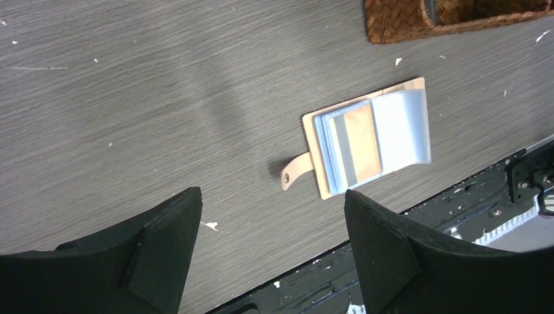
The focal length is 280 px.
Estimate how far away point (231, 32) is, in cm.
26.6
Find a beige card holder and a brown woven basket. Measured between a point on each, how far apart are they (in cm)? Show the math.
Beige card holder: pixel (306, 163), depth ≈ 31.8 cm
Brown woven basket: pixel (402, 19), depth ≈ 25.8 cm
Gap in the image plane ≈ 15.6 cm
Depth gap = 31.8 - 25.8 = 6.0 cm
Straight-line distance = √(gap in the image plane² + depth gap²) = √(15.6² + 6.0²) = 16.7 cm
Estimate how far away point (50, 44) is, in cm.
22.8
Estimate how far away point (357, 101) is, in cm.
31.9
